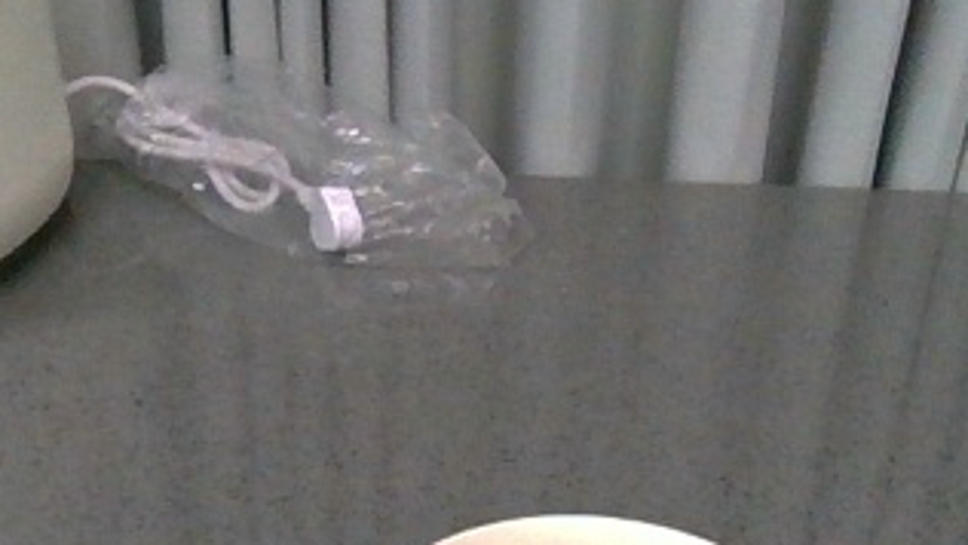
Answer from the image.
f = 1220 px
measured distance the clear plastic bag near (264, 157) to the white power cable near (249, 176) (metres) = 0.013
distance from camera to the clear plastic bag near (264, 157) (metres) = 0.650
